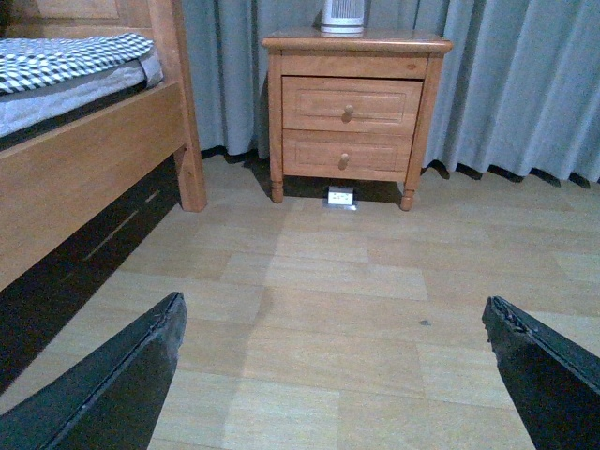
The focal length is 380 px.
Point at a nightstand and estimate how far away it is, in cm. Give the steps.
Position in the image: (352, 96)
Opposite edges: (269, 111), (429, 122)
Size in pixels = sqrt((429 - 269)^2 + (122 - 111)^2) = 160 px
Real size ≈ 43.5 cm
Distance = focal length * real size / size in pixels = 380 * 43.5 / 160 = 103.3 cm
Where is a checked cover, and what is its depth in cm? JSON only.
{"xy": [32, 63], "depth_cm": 58.0}
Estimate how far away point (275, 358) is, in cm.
69.9
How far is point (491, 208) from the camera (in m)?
1.213
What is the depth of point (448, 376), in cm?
66.7
